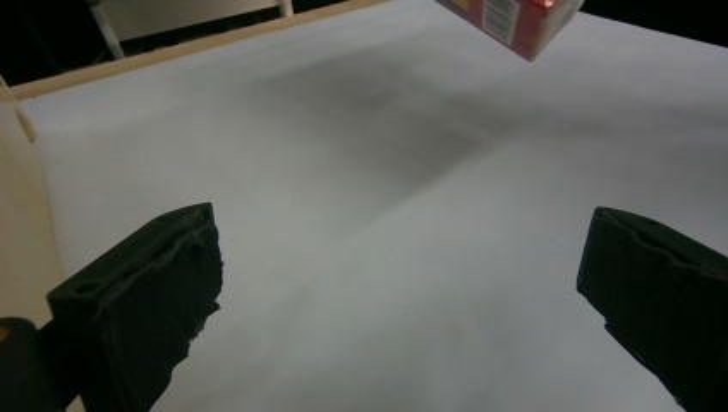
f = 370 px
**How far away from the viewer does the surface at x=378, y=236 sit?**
21.8 centimetres

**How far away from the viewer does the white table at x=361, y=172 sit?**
26.0 centimetres

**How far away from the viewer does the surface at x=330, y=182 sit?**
25.3 centimetres

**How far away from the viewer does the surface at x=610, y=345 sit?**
16.8 centimetres

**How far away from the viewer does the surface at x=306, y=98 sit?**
33.7 centimetres

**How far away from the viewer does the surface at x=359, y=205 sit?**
23.7 centimetres

